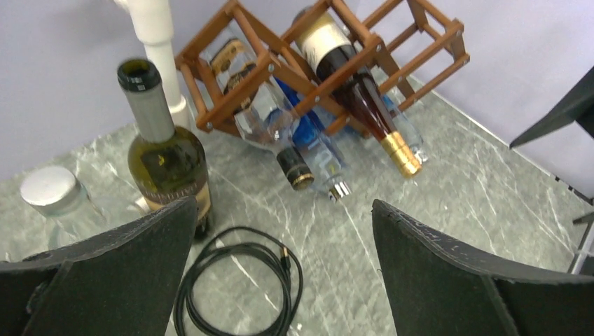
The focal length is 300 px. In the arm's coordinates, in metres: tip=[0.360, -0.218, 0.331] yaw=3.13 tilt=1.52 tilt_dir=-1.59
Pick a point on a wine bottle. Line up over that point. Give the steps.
Wine bottle: at (166, 152)
Spot straight below the gripper: (258, 321)
Gap right in the image ≈ -0.102 m
Gap up in the image ≈ 0.103 m
Image right, in the arm's axes = (cos(yaw), sin(yaw)) = (cos(3.13), sin(3.13)) = (-1.000, 0.012)
Image up, in the arm's axes = (-sin(yaw), cos(yaw)) = (-0.012, -1.000)
Move = gap right × image right + gap up × image up = -0.102 × (-1.000, 0.012) + 0.103 × (-0.012, -1.000) = (0.101, -0.104) m
New position = tip + move = (0.360, -0.218) + (0.101, -0.104) = (0.461, -0.322) m
Distance to move = √(0.101² + (-0.104)²) = 0.145 m
Lined up before the move (within 0.02 m)? 0.145 ≥ 0.02, so no
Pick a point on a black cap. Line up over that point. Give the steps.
Black cap: at (295, 169)
Spot straight below the gripper: (258, 321)
Gap right in the image ≈ 0.025 m
Gap up in the image ≈ 0.133 m
Image right, in the arm's axes = (cos(yaw), sin(yaw)) = (cos(3.13), sin(3.13)) = (-1.000, 0.012)
Image up, in the arm's axes = (-sin(yaw), cos(yaw)) = (-0.012, -1.000)
Move = gap right × image right + gap up × image up = 0.025 × (-1.000, 0.012) + 0.133 × (-0.012, -1.000) = (-0.027, -0.133) m
New position = tip + move = (0.360, -0.218) + (-0.027, -0.133) = (0.333, -0.351) m
Distance to move = √((-0.027)² + (-0.133)²) = 0.136 m
Lined up before the move (within 0.02 m)? 0.136 ≥ 0.02, so no
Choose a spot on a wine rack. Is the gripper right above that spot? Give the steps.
Wine rack: at (281, 63)
Spot straight below the gripper: (258, 321)
Gap right in the image ≈ -0.003 m
Gap up in the image ≈ 0.234 m
Image right, in the arm's axes = (cos(yaw), sin(yaw)) = (cos(3.13), sin(3.13)) = (-1.000, 0.012)
Image up, in the arm's axes = (-sin(yaw), cos(yaw)) = (-0.012, -1.000)
Move = gap right × image right + gap up × image up = -0.003 × (-1.000, 0.012) + 0.234 × (-0.012, -1.000) = (0.000, -0.234) m
New position = tip + move = (0.360, -0.218) + (0.000, -0.234) = (0.360, -0.452) m
Distance to move = √(0.000² + (-0.234)²) = 0.234 m
Lined up (within 0.02 m)? 0.234 ≥ 0.02, so no
